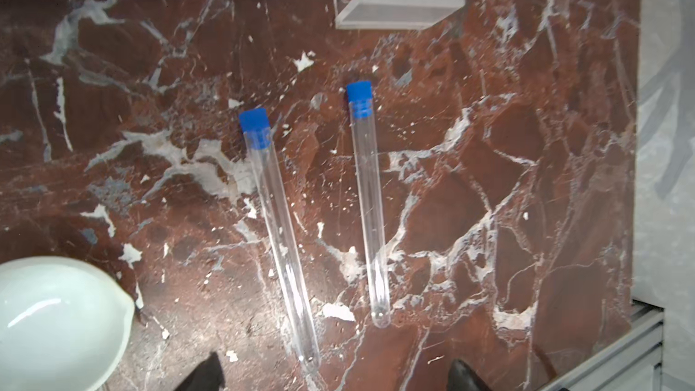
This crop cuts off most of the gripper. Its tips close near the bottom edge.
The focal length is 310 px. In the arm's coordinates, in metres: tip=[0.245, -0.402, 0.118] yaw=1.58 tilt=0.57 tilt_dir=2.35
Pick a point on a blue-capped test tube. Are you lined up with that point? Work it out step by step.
Blue-capped test tube: at (359, 95)
Where the gripper would land: (255, 277)
Gap right in the image ≈ 0.064 m
Gap up in the image ≈ 0.105 m
Image right, in the arm's axes = (cos(yaw), sin(yaw)) = (cos(1.58), sin(1.58)) = (-0.009, 1.000)
Image up, in the arm's axes = (-sin(yaw), cos(yaw)) = (-1.000, -0.009)
Move = gap right × image right + gap up × image up = 0.064 × (-0.009, 1.000) + 0.105 × (-1.000, -0.009) = (-0.106, 0.063) m
New position = tip + move = (0.245, -0.402) + (-0.106, 0.063) = (0.139, -0.339) m
Length of the move = √((-0.106)² + 0.063²) = 0.123 m
Lined up (within 0.02 m)? 0.123 ≥ 0.02, so no
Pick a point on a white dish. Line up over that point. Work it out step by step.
White dish: at (30, 336)
Where the gripper would land: (255, 277)
Gap right in the image ≈ -0.104 m
Gap up in the image ≈ -0.008 m
Image right, in the arm's axes = (cos(yaw), sin(yaw)) = (cos(1.58), sin(1.58)) = (-0.009, 1.000)
Image up, in the arm's axes = (-sin(yaw), cos(yaw)) = (-1.000, -0.009)
Move = gap right × image right + gap up × image up = -0.104 × (-0.009, 1.000) + (-0.008) × (-1.000, -0.009) = (0.009, -0.104) m
New position = tip + move = (0.245, -0.402) + (0.009, -0.104) = (0.254, -0.506) m
Length of the move = √(0.009² + (-0.104)²) = 0.104 m
Lined up before the move (within 0.02 m)? 0.104 ≥ 0.02, so no
